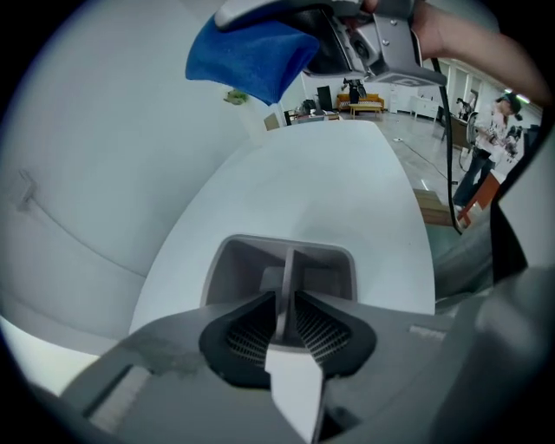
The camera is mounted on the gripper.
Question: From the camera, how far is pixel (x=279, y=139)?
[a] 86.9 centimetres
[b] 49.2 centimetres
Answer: b

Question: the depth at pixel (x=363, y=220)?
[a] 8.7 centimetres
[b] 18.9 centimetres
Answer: b

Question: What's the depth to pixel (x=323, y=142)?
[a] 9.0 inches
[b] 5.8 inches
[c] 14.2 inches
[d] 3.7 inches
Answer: c

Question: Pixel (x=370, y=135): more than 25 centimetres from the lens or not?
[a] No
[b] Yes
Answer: b

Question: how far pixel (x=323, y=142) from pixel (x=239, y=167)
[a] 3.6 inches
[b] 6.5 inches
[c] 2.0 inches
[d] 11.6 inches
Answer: d

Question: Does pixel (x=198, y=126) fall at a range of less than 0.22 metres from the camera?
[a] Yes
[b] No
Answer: b

